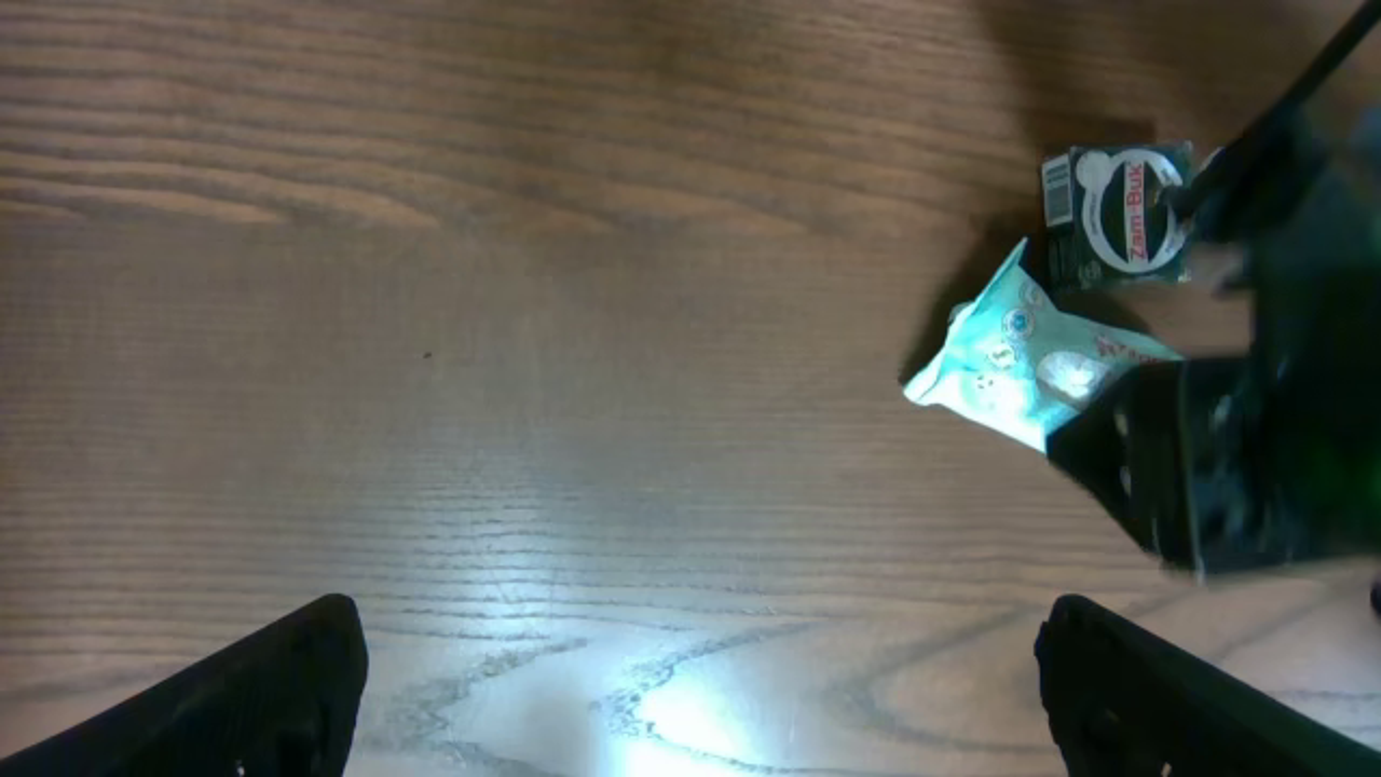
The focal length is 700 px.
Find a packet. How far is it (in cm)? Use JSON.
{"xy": [1118, 236], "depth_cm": 31.7}
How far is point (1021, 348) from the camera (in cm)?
30.5
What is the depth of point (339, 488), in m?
0.296
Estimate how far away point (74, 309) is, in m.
0.276
